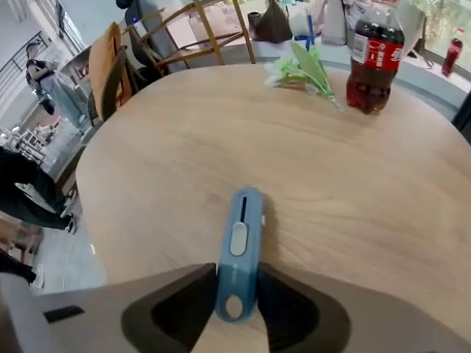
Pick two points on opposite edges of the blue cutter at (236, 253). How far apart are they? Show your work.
Actual size ≈ 2.9 cm
Opposite edges: (221, 252), (260, 256)
Size in the image = √((260 − 221)² + (256 − 252)²) = 39 px
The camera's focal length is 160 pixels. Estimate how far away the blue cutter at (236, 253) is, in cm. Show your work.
Depth = focal length × actual size ÷ size in the image = 160 × 2.9 ÷ 39 = 11.9 cm
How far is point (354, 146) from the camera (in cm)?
14.8
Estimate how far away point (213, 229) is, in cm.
14.5
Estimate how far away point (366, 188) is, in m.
0.124
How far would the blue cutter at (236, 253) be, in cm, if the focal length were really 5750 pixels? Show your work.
Depth = focal length × actual size ÷ size in the image = 5750 × 2.9 ÷ 39 = 427.6 cm
